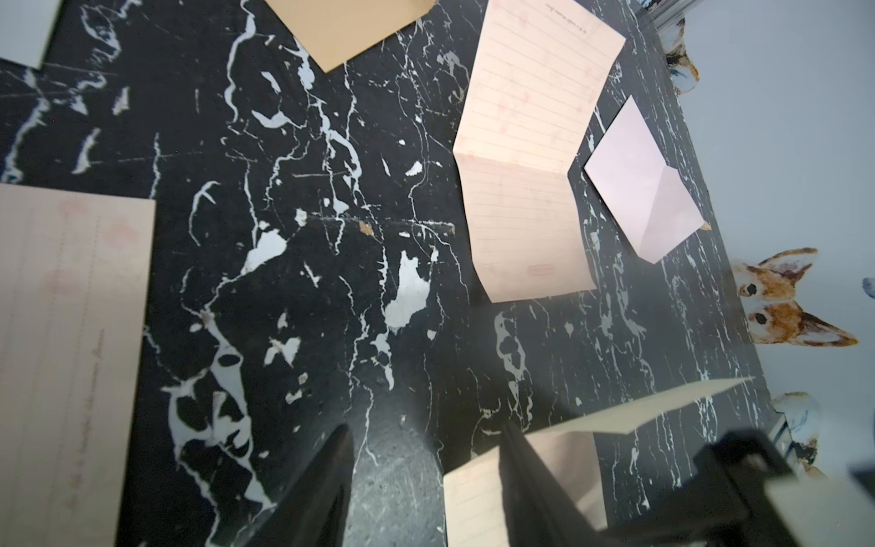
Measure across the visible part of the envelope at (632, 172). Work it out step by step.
Actual size ~ 14.7 cm
Endpoints: (607, 131), (676, 245)
Size in the image = sqrt((676 - 607)**2 + (245 - 131)**2) = 133 px
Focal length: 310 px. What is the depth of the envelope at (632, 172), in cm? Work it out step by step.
Distance from the camera = focal length * actual size / size in the image = 310 * 14.7 / 133 = 34.3 cm
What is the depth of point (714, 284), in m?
0.453
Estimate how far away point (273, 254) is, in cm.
13.7
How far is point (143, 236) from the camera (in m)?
0.113
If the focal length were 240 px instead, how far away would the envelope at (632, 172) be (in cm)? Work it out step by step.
Distance from the camera = focal length * actual size / size in the image = 240 * 14.7 / 133 = 26.5 cm
